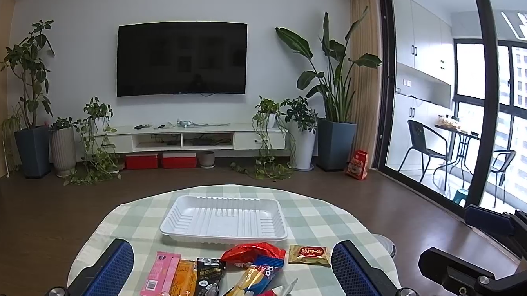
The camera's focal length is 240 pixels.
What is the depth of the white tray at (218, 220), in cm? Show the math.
Real span ≈ 28.5 cm
Edge pixels: (165, 217), (285, 222)
Span in pixels = √((285 - 165)² + (222 - 217)²) = 120 px
Distance = focal length · real span / span in pixels = 240 · 28.5 / 120 = 57.0 cm
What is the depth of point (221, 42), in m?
2.241
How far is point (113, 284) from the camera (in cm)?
8.6
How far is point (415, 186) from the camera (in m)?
2.035
